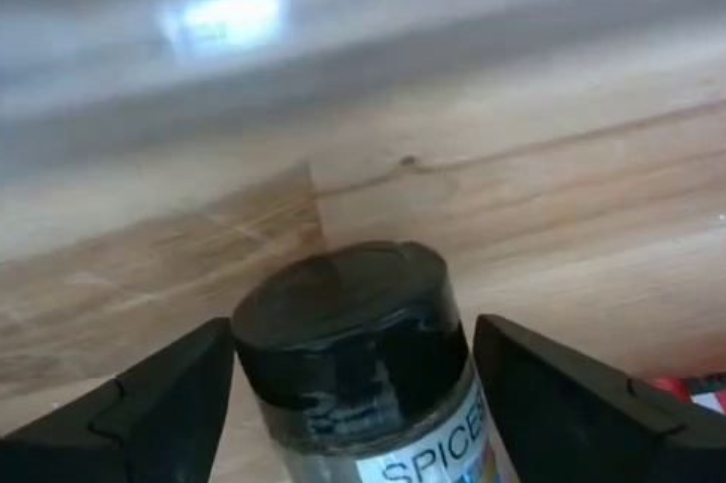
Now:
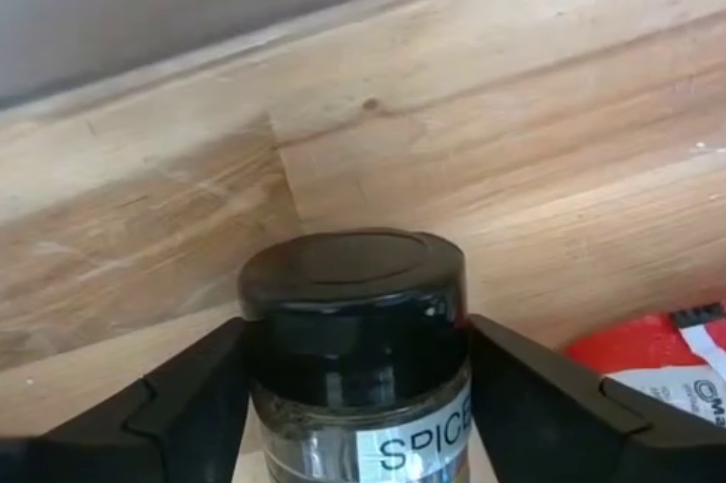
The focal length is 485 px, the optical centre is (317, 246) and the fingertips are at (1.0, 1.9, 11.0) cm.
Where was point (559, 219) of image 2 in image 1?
[582, 280]
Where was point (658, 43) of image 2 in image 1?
[687, 120]
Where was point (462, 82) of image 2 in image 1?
[497, 146]
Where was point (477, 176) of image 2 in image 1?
[506, 235]
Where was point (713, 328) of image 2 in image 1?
[723, 397]
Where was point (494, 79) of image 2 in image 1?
[527, 145]
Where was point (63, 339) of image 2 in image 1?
[92, 365]
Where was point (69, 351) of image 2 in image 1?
[97, 377]
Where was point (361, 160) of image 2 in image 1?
[395, 213]
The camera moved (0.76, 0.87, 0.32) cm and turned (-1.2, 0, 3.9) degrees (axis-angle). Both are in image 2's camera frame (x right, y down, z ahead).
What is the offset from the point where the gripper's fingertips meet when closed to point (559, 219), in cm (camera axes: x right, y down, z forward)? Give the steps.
Match in image 1: (582, 280)
Lens distortion: small
Corrected for the turn = (582, 280) rotated by (1.2, 0, -3.9) degrees = (583, 252)
Shift in y = 252 − 219 = 33 px
Pixels from centre = 252 − 246 = 6 px
Depth = (focal length × move down − pixels from centre × move ahead) / shift = (485 × 0.87 − 6 × 0.32) / 33 = (421.95 − 1.92) / 33 = 420.03 / 33 = 12.7 cm
Right of the camera = (x − centre x) × depth / focal length = (559 − 317) × 12.7 / 485 = 6.3 cm
Down from the camera = (y − centre y) × depth / focal length = (219 − 246) × 12.7 / 485 = -0.7 cm
From the fingertips = (right, down, depth) − fingertips = (6.3, -0.7, 12.7) − (1.0, 1.9, 11.0) = (5.3, -2.6, 1.7) cm
Between the fingers? no
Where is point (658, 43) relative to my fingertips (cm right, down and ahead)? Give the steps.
Match in image 1: (687, 120)
Lens distortion: small
Corrected for the turn = (687, 120) rotated by (1.2, 0, -3.9) degrees = (679, 84)
Shift in y = 84 − 43 = 41 px
Pixels from centre = 84 − 246 = -162 px
Depth = (focal length × move down − pixels from centre × move ahead) / shift = (485 × 0.87 − (-162) × 0.32) / 41 = (421.95 − (-51.84)) / 41 = 473.79 / 41 = 11.6 cm
Right of the camera ≈ 8.3 cm
Down from the camera ≈ -4.9 cm
From the fingertips = (right, down, depth) − fingertips = (8.3, -4.9, 11.6) − (1.0, 1.9, 11.0) = (7.3, -6.8, 0.6) cm
Between the fingers? no
